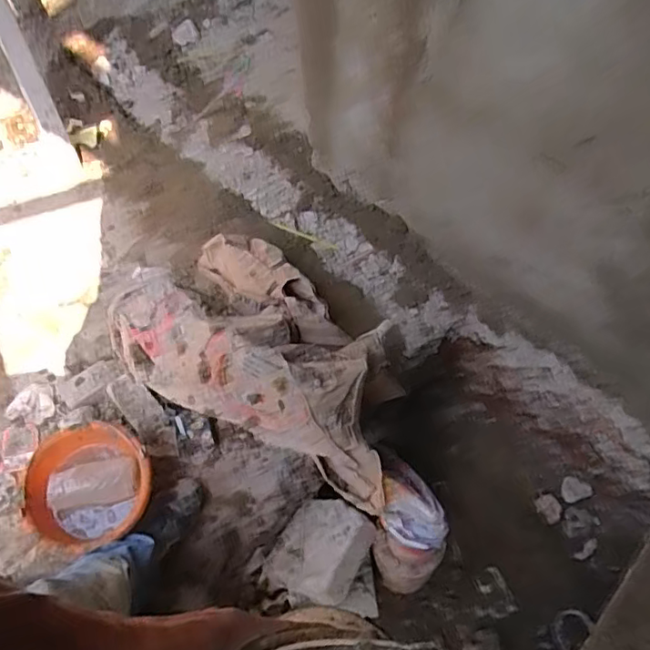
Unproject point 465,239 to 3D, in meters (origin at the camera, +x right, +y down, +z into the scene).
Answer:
(0.330, -0.199, 1.365)

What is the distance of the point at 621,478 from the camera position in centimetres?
142.5

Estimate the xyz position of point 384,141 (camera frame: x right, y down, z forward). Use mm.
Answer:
(136, -418, 1329)

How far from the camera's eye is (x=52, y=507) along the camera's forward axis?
1120mm

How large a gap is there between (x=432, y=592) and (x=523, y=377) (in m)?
0.591

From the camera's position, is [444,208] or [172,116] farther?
[172,116]

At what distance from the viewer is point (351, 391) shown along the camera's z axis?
3.624 ft

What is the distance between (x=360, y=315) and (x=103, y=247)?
73.6 cm

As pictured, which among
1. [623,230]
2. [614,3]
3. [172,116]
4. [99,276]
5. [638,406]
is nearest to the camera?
[614,3]

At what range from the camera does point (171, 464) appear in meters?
1.298

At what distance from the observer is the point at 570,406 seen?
142.8 cm

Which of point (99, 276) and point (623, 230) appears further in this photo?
point (99, 276)

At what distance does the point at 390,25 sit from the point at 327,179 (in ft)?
1.719

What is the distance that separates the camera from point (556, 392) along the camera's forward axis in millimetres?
1440

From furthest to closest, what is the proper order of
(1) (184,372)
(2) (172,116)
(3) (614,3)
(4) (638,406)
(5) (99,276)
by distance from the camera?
(2) (172,116) → (5) (99,276) → (4) (638,406) → (1) (184,372) → (3) (614,3)

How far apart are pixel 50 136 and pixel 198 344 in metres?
0.926

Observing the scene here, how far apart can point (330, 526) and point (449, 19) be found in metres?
1.034

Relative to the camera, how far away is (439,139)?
3.965 ft

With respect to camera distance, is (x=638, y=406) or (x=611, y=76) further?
(x=638, y=406)

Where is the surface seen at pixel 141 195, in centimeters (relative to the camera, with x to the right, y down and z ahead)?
(-51.9, -36.7, 164.9)

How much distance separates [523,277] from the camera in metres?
1.311

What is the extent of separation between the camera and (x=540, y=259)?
4.088 feet

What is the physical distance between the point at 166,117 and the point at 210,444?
998 mm
